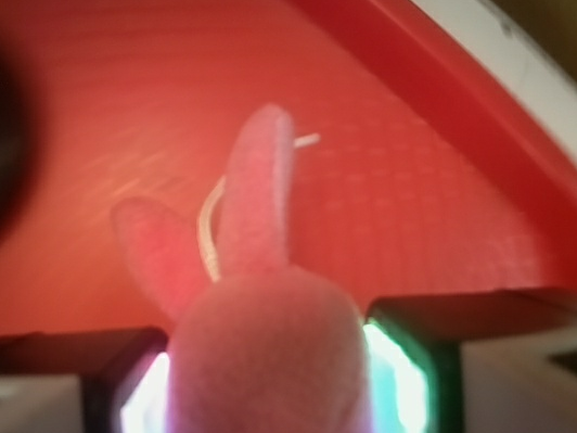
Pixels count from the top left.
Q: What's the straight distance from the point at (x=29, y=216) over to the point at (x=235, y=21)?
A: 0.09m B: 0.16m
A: A
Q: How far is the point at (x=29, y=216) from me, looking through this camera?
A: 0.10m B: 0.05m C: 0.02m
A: A
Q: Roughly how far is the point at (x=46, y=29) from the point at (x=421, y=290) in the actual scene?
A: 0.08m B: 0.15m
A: B
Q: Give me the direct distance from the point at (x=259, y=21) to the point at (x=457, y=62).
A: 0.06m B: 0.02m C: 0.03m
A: A
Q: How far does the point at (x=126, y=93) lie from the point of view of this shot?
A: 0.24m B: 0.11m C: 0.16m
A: B
